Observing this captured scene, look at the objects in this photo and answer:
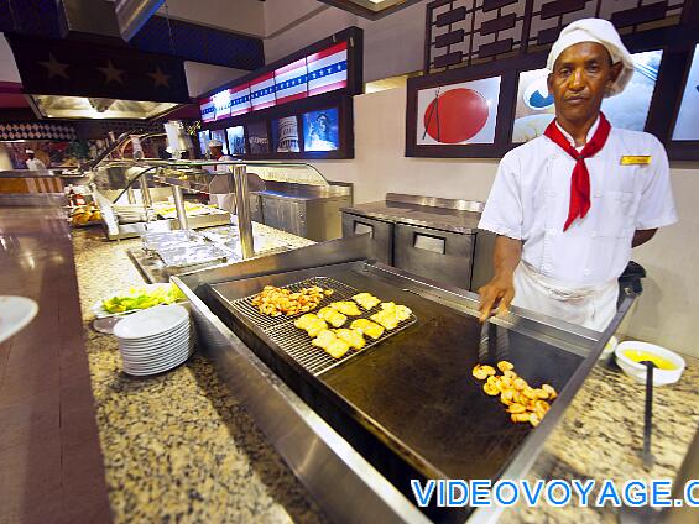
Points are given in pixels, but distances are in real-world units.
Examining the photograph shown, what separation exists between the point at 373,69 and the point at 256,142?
12.6 ft

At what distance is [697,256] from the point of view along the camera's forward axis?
8.36 ft

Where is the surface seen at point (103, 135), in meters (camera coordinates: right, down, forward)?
(-11.03, -5.71, 15.47)

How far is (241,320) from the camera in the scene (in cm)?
147

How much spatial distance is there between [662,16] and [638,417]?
3110mm

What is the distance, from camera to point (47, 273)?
5711 mm

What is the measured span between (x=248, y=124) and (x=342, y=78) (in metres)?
3.64

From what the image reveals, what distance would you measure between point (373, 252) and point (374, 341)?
102 cm

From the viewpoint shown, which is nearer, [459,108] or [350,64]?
[459,108]

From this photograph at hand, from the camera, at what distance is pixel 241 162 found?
6.05 ft

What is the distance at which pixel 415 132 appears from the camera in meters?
4.47

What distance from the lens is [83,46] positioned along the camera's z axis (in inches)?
199

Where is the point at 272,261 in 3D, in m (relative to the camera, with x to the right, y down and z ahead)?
(-0.45, 0.00, 1.99)

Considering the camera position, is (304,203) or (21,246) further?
(21,246)

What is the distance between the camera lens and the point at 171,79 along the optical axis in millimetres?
4261

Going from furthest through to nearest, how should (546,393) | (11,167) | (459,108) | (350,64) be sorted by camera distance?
(11,167) → (350,64) → (459,108) → (546,393)

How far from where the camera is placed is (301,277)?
6.56 feet

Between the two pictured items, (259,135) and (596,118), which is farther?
(259,135)

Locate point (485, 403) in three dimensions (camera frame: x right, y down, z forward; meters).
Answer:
(0.43, 0.45, 1.02)

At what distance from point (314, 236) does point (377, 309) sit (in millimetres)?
4473

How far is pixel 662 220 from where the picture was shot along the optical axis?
1.66 m

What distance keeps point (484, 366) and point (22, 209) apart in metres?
17.7

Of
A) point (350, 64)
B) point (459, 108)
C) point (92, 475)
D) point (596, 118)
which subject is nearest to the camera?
point (596, 118)
